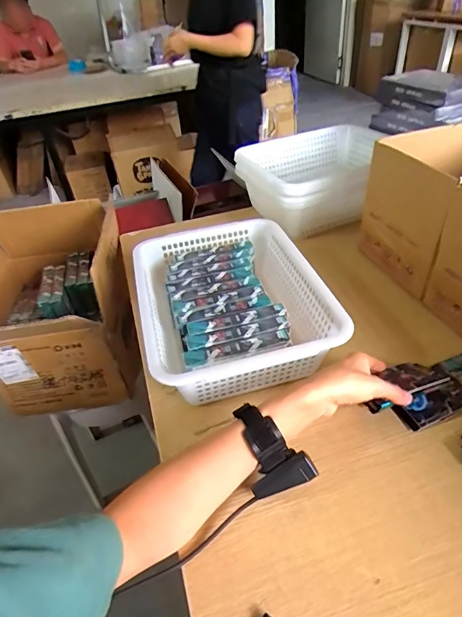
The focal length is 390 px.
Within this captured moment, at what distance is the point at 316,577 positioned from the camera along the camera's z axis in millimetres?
390

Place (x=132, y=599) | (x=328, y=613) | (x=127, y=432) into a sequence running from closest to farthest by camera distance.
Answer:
(x=328, y=613) → (x=132, y=599) → (x=127, y=432)

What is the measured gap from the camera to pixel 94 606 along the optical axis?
0.352m

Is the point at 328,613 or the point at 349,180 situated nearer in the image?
the point at 328,613

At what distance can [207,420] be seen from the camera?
21.21 inches

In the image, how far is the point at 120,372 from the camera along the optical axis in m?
0.885

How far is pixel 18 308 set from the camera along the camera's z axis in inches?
40.29

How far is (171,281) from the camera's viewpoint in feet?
2.147

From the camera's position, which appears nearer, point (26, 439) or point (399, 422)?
point (399, 422)

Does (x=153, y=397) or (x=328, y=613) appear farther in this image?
(x=153, y=397)

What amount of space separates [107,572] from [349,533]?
0.245 metres

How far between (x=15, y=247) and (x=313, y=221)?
77.0cm

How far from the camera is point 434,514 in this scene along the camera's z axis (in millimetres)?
425

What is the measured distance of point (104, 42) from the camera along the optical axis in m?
2.185

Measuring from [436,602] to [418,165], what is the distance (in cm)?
55.7

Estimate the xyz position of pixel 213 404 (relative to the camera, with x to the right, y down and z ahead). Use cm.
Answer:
(-2.5, 13.5, 55.6)

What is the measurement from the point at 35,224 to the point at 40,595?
86.9 centimetres

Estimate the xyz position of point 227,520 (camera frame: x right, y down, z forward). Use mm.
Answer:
(-4, 231, 430)

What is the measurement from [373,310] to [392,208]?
0.182m

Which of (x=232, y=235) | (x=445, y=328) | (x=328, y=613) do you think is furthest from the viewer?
(x=232, y=235)

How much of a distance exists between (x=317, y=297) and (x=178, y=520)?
34.2 cm

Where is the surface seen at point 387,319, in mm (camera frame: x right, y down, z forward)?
(260, 18, 656)

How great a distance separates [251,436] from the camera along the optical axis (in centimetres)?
42.2
